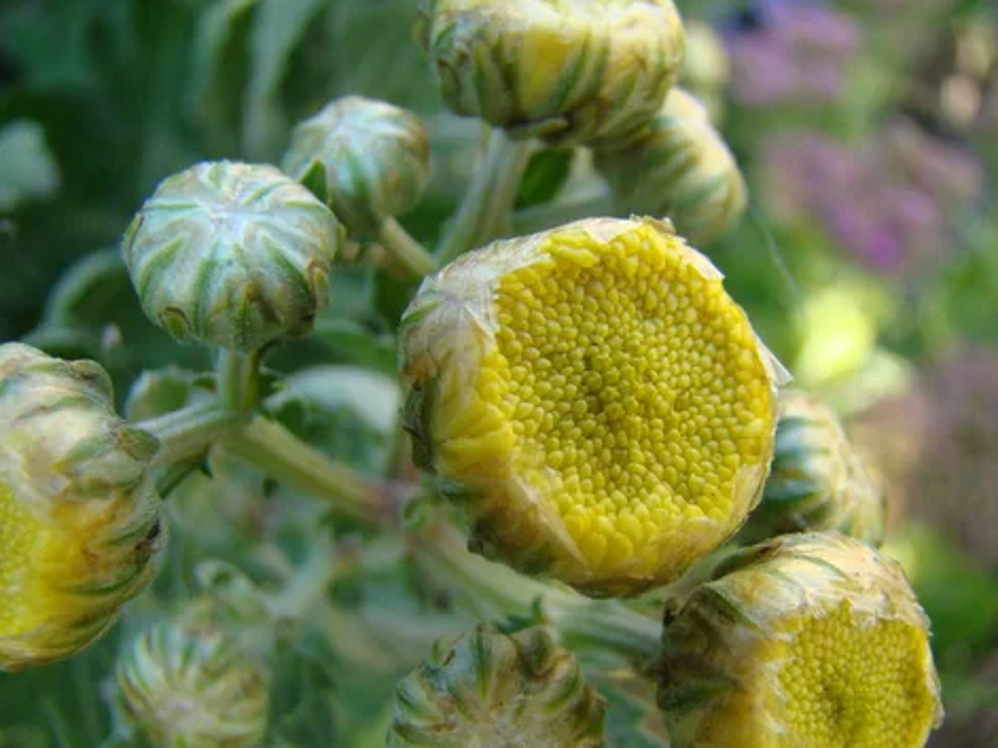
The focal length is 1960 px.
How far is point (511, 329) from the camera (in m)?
0.065
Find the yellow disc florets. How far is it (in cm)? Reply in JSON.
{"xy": [590, 399], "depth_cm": 6.7}
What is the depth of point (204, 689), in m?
0.080
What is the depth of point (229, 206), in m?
0.071
